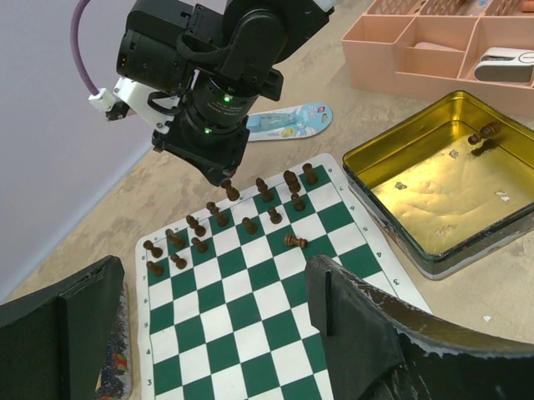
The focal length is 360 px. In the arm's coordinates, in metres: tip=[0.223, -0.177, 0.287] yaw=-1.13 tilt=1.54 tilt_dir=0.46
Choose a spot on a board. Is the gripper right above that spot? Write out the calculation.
Board: at (230, 347)
Going straight down, the gripper lands at: (343, 399)
Gap right in the picture ≈ -0.117 m
Gap up in the picture ≈ 0.063 m
Picture right, in the arm's axes = (cos(yaw), sin(yaw)) = (cos(-1.13), sin(-1.13)) = (0.427, -0.904)
Picture up, in the arm's axes = (-sin(yaw), cos(yaw)) = (0.904, 0.427)
Move = gap right × picture right + gap up × picture up = -0.117 × (0.427, -0.904) + 0.063 × (0.904, 0.427) = (0.007, 0.133) m
Target = tip + move = (0.223, -0.177) + (0.007, 0.133) = (0.230, -0.044) m
Length of the move = √(0.007² + 0.133²) = 0.133 m
Lined up (within 0.02 m)? 0.133 ≥ 0.02, so no
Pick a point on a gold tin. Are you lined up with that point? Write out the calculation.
Gold tin: at (456, 195)
Going straight down, the gripper lands at: (343, 399)
Gap right in the picture ≈ 0.167 m
Gap up in the picture ≈ 0.195 m
Picture right, in the arm's axes = (cos(yaw), sin(yaw)) = (cos(-1.13), sin(-1.13)) = (0.427, -0.904)
Picture up, in the arm's axes = (-sin(yaw), cos(yaw)) = (0.904, 0.427)
Move = gap right × picture right + gap up × picture up = 0.167 × (0.427, -0.904) + 0.195 × (0.904, 0.427) = (0.248, -0.068) m
Target = tip + move = (0.223, -0.177) + (0.248, -0.068) = (0.471, -0.245) m
Length of the move = √(0.248² + (-0.068)²) = 0.257 m
Lined up (within 0.02 m)? 0.257 ≥ 0.02, so no
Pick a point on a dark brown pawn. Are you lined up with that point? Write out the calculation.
Dark brown pawn: at (157, 252)
Going straight down, the gripper lands at: (343, 399)
Gap right in the picture ≈ -0.233 m
Gap up in the picture ≈ 0.215 m
Picture right, in the arm's axes = (cos(yaw), sin(yaw)) = (cos(-1.13), sin(-1.13)) = (0.427, -0.904)
Picture up, in the arm's axes = (-sin(yaw), cos(yaw)) = (0.904, 0.427)
Move = gap right × picture right + gap up × picture up = -0.233 × (0.427, -0.904) + 0.215 × (0.904, 0.427) = (0.095, 0.302) m
Target = tip + move = (0.223, -0.177) + (0.095, 0.302) = (0.318, 0.125) m
Length of the move = √(0.095² + 0.302²) = 0.317 m
Lined up (within 0.02 m)? 0.317 ≥ 0.02, so no
